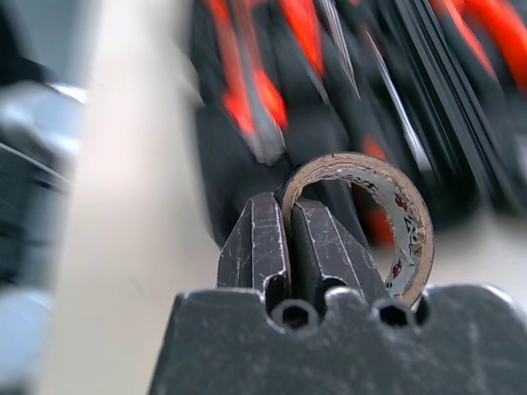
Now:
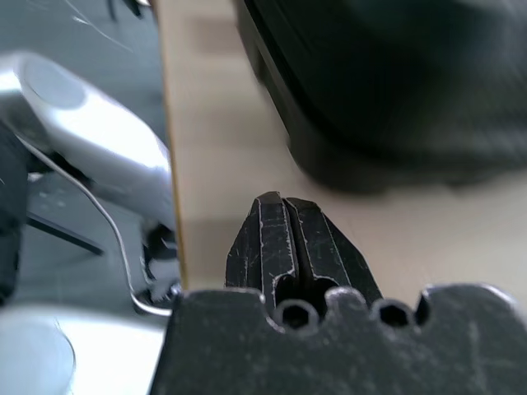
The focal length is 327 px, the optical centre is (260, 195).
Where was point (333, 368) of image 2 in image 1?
on the gripper
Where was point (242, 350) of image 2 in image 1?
on the gripper
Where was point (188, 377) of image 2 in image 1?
on the gripper
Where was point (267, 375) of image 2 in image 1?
on the gripper
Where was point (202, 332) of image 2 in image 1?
on the gripper
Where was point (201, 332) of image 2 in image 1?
on the gripper
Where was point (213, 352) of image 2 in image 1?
on the gripper
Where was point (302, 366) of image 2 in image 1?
on the gripper
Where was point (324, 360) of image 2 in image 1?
on the gripper
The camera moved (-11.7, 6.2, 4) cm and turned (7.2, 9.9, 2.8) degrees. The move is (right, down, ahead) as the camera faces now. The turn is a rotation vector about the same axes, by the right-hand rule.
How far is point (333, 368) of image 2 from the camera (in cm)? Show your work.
In image 1: it moves with the camera, so can't triangulate
Estimated depth ≈ 4.3 cm
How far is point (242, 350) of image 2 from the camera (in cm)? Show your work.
In image 1: it moves with the camera, so can't triangulate
Estimated depth ≈ 4.6 cm
